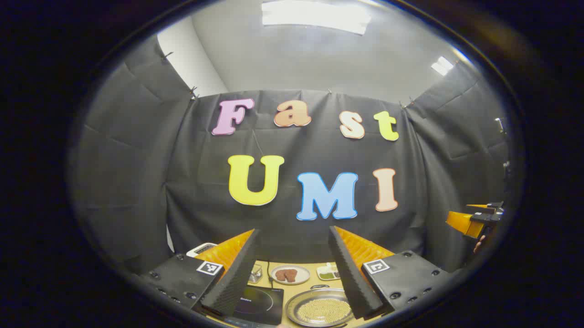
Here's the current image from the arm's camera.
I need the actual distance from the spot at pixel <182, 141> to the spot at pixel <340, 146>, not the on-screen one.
1.196 m
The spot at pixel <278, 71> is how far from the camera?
2.094 m
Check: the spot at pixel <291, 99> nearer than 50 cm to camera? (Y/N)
N
